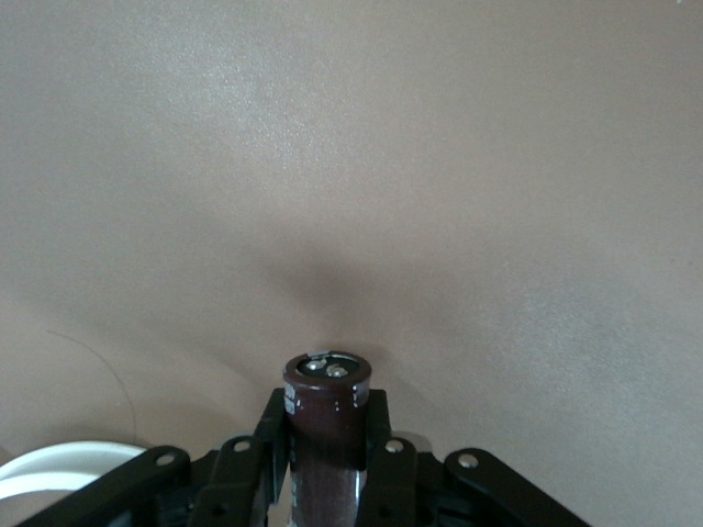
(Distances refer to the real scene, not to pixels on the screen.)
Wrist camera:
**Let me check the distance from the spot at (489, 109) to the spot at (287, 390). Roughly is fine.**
13 centimetres

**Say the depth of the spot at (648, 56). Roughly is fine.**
16 centimetres

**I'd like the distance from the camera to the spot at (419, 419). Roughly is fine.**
18 centimetres

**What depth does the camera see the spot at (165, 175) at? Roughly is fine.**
17 centimetres

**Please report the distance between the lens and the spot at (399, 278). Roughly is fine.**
18 centimetres

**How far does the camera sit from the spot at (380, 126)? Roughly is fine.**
17 centimetres

